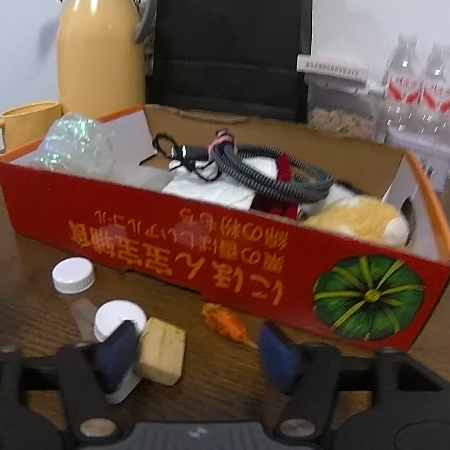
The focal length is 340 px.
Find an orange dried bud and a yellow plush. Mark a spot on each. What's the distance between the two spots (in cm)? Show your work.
Orange dried bud: at (224, 322), depth: about 18.5 cm
Yellow plush: at (358, 219), depth: about 19.6 cm
Difference in the image plane: about 10.4 cm
Depth difference = 19.6 - 18.5 = 1.1 cm
Total distance = sqrt(difference in the image plane^2 + depth difference^2) = sqrt(10.4^2 + 1.1^2) = 10.5 cm
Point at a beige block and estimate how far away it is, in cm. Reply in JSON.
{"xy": [162, 349], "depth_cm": 15.4}
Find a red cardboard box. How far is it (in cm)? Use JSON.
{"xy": [199, 228], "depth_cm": 18.3}
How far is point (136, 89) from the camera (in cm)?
47.1
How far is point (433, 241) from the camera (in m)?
0.165
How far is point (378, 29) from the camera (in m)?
0.430
